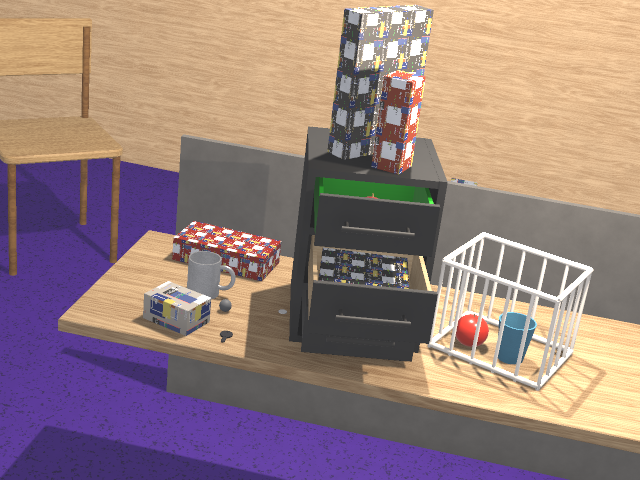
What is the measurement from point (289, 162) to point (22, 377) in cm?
109.3

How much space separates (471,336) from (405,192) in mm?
344

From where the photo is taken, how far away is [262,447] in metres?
2.852

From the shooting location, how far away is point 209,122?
184.17 inches

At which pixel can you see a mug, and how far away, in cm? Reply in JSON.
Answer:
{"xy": [207, 273], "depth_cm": 222.9}

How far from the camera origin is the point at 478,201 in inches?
103.23

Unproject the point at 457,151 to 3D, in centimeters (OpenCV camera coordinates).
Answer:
(60.7, -39.0, 440.9)

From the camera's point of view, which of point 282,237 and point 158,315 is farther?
point 282,237

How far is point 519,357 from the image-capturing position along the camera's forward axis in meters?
2.053

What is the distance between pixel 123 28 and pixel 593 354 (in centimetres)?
309.5

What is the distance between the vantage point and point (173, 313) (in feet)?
6.878

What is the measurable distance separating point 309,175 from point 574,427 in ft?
2.341

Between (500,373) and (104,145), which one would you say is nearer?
(500,373)

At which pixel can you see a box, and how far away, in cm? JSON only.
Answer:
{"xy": [366, 67], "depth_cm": 198.6}

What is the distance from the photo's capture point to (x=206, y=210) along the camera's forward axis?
2.800 m

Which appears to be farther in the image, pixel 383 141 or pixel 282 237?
pixel 282 237

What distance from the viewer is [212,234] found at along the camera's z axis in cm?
244.5

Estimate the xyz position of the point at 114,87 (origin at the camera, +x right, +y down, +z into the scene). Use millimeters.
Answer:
(-976, -724, 4744)

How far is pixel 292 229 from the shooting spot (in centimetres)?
276.6
